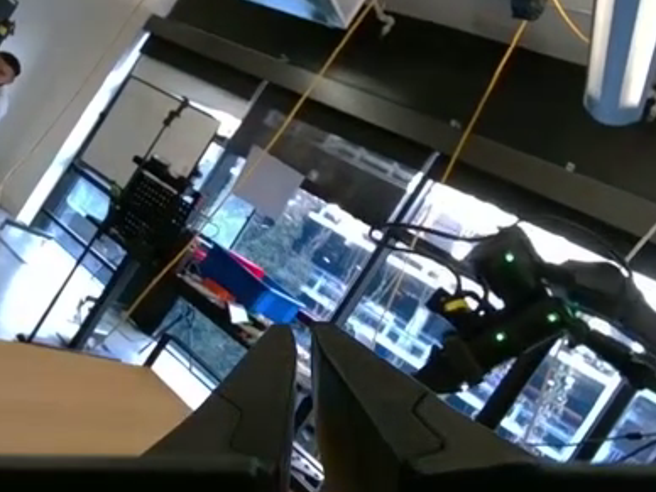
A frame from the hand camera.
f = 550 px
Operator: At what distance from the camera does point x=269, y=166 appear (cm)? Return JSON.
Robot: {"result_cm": 380.0}
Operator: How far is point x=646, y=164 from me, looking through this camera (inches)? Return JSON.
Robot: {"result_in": 135.7}
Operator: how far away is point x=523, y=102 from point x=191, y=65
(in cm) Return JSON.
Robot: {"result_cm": 261.1}
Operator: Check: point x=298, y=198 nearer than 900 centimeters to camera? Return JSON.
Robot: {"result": true}
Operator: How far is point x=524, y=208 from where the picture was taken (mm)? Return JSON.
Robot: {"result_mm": 3602}
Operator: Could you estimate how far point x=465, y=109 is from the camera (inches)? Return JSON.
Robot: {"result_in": 149.5}
